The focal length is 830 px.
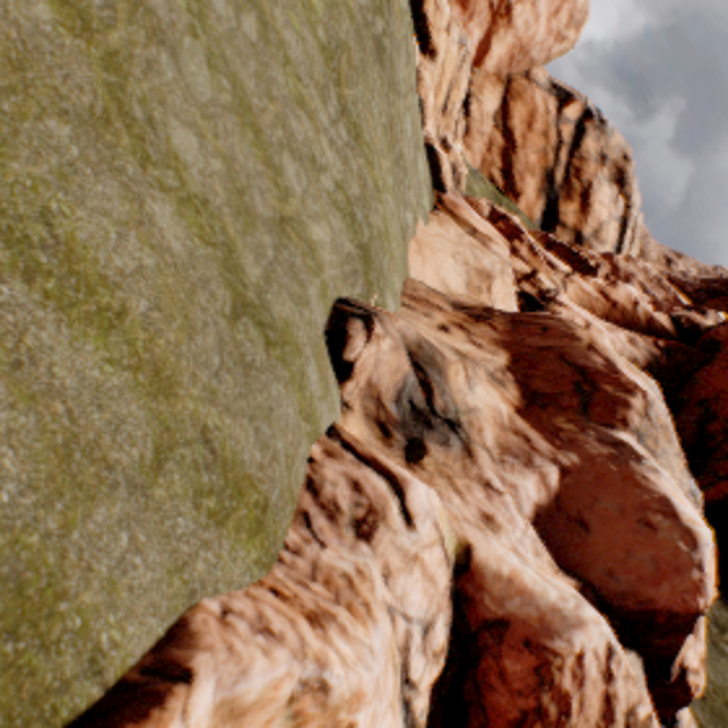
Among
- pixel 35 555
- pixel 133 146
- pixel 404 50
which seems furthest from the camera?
pixel 404 50

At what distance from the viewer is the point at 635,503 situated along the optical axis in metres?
17.4

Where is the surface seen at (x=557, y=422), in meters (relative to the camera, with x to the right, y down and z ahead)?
(4.61, 1.35, 19.37)

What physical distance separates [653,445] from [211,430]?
1329 centimetres

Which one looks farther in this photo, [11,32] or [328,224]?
[328,224]

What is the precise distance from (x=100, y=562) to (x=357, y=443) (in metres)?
6.62

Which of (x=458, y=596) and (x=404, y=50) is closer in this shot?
(x=458, y=596)

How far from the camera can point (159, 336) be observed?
32.9 feet

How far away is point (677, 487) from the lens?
18689 mm

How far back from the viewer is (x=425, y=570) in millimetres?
13039

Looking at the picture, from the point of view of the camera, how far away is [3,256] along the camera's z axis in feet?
27.1

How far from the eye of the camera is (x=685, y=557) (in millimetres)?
16344

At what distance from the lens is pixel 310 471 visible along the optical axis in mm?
12821

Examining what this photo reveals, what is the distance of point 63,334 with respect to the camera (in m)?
8.59

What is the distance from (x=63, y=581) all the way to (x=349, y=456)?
6.54 m

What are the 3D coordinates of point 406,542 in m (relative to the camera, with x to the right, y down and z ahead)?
(0.70, 2.69, 12.83)

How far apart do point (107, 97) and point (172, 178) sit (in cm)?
132

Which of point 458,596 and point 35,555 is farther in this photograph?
point 458,596

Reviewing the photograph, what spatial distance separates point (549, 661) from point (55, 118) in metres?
10.5

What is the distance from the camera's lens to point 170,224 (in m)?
11.1

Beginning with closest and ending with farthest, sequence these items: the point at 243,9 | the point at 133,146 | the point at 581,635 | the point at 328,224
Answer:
1. the point at 133,146
2. the point at 581,635
3. the point at 243,9
4. the point at 328,224

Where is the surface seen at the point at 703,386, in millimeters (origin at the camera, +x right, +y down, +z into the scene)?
(16653, 1033, 39520)

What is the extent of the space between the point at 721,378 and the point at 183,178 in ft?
113
